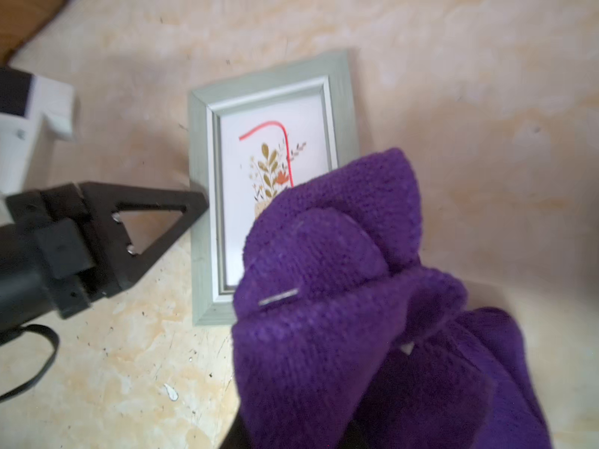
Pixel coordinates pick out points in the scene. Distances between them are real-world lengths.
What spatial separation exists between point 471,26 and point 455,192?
0.391ft

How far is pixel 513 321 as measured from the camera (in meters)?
0.164

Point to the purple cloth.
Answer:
[336,271]

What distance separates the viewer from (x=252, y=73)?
0.227 m

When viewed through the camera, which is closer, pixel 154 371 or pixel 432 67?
pixel 432 67

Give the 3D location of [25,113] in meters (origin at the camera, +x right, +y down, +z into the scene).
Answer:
(-0.165, -0.062, 0.142)

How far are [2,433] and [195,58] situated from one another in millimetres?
412

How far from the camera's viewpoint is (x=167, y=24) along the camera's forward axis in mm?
256

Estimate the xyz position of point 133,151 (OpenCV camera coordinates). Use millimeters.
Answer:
(-169, -69, 247)

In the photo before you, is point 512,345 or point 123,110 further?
point 123,110

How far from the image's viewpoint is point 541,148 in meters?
0.177

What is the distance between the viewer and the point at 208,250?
0.704ft

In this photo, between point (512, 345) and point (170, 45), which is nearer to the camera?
point (512, 345)

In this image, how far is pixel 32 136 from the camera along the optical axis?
0.141m

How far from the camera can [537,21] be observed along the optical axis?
0.186 metres

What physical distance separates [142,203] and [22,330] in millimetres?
95

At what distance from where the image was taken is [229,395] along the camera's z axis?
205 mm

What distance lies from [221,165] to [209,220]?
0.047 meters
